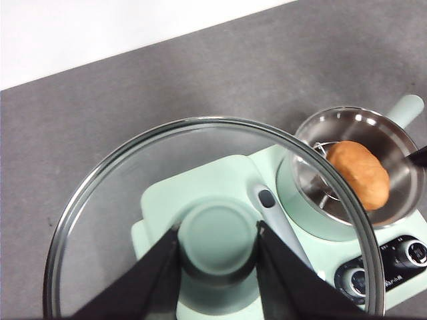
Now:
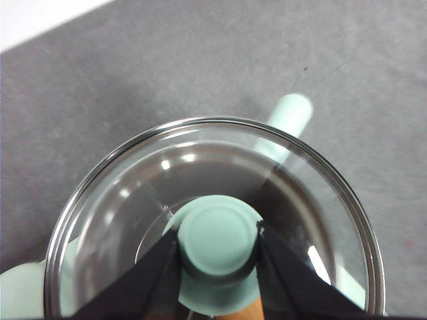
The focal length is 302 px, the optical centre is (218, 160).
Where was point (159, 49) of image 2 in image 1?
[306, 48]
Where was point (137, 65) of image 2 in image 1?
[290, 57]
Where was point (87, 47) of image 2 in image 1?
[257, 38]
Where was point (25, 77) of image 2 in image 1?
[217, 51]
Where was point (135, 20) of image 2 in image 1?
[292, 24]
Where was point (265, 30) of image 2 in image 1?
[388, 49]
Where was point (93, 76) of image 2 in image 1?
[260, 58]
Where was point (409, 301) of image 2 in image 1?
out of view
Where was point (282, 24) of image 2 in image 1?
[401, 47]
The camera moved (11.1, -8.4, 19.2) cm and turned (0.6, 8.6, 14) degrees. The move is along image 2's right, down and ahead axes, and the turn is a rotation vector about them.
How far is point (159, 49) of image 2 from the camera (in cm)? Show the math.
Same point in image 1: (306, 48)
Lens distortion: small
With the camera's turn undone = (306, 48) rotated by (-0.6, -8.6, -14) degrees = (231, 42)
Shift in x = 231 - 159 = 72 px
Pixels from centre = 231 - 218 = 13 px
Depth = (focal length * move right - pixels from centre * move ahead) / shift = (302 * 11.1 - 13 * 19.2) / 72 = (3352.2 - 249.6) / 72 = 3102.6 / 72 = 43.1 cm
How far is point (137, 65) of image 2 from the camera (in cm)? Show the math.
Same point in image 1: (290, 57)
Lens distortion: small
With the camera's turn undone = (290, 57) rotated by (-0.6, -8.6, -14) degrees = (218, 54)
Shift in x = 218 - 137 = 81 px
Pixels from centre = 218 - 218 = 0 px
Depth = (focal length * move right - pixels from centre * move ahead) / shift = (302 * 11.1 - 0 * 19.2) / 81 = (3352.2 - 0) / 81 = 3352.2 / 81 = 41.4 cm
